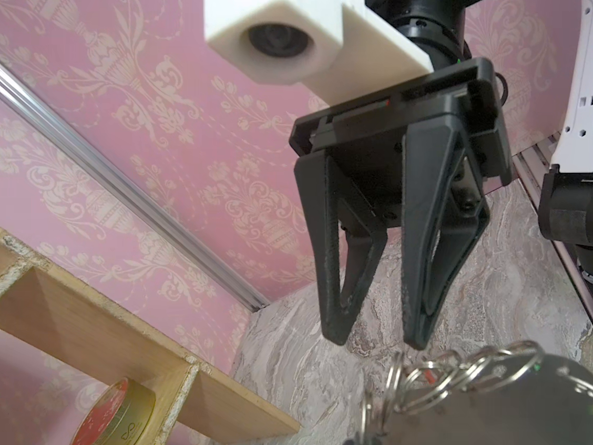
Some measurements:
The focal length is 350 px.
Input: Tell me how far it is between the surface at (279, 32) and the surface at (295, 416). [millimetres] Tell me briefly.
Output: The surface at (279, 32) and the surface at (295, 416) are 603 millimetres apart.
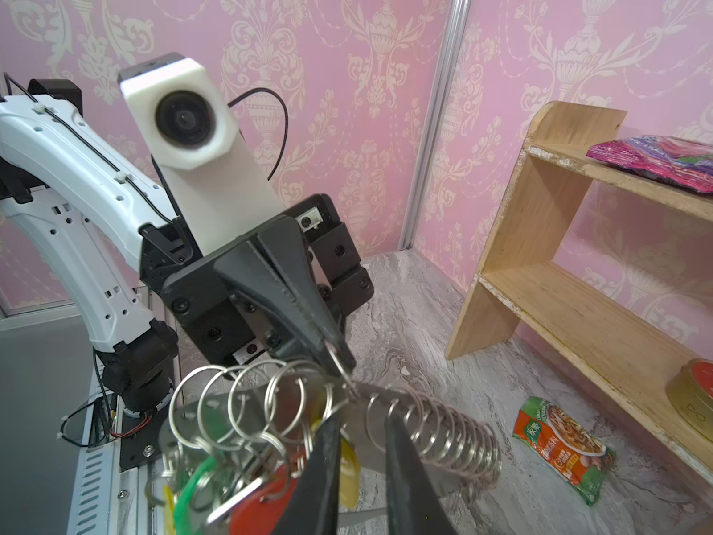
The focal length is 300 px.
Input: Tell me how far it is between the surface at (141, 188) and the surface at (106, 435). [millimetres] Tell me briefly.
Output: The surface at (141, 188) and the surface at (106, 435) are 382 millimetres apart.
